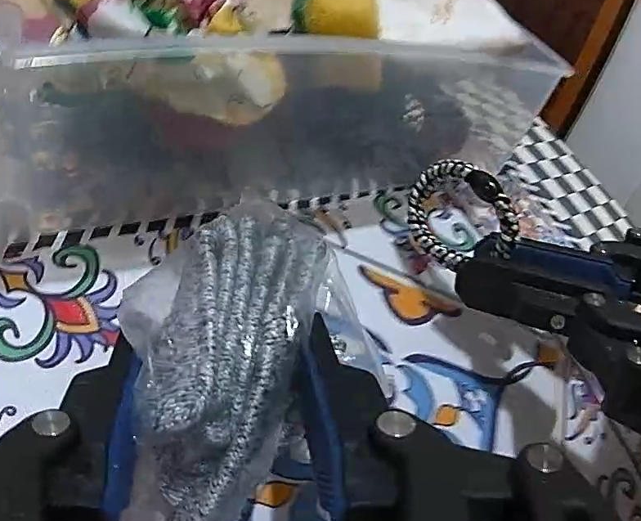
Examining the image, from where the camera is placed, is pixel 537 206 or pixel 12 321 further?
pixel 537 206

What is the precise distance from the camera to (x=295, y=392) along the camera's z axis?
0.11 meters

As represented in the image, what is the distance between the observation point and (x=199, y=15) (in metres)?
0.15

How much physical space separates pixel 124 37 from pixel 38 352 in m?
0.09

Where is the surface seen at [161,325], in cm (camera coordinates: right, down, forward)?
(-3.4, 1.5, 10.6)

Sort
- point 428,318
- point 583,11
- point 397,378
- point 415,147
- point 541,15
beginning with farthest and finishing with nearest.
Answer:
point 541,15 → point 583,11 → point 415,147 → point 428,318 → point 397,378

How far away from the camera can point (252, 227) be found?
0.13 meters

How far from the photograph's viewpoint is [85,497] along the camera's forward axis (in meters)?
0.07

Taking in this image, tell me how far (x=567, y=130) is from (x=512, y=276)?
145.5cm

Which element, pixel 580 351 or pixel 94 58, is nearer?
pixel 94 58

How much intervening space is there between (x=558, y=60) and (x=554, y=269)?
0.12 m

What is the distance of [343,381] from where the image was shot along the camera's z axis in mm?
97

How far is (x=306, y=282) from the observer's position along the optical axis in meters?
0.12

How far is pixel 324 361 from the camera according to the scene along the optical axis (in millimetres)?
102

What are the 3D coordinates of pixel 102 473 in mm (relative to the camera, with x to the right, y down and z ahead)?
(-33, 35, 70)

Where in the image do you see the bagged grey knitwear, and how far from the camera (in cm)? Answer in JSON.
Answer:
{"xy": [225, 360], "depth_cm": 10.1}

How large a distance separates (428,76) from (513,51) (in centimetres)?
4.6

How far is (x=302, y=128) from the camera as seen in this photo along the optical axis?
16.5 centimetres
